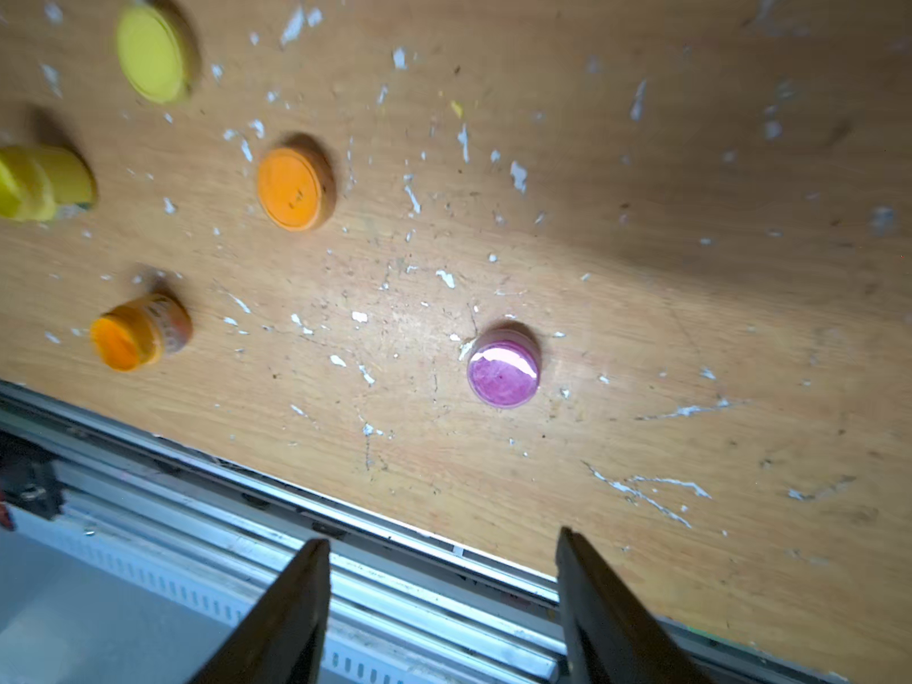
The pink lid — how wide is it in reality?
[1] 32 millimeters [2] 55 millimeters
1
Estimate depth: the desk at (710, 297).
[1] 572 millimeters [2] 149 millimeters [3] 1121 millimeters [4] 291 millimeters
2
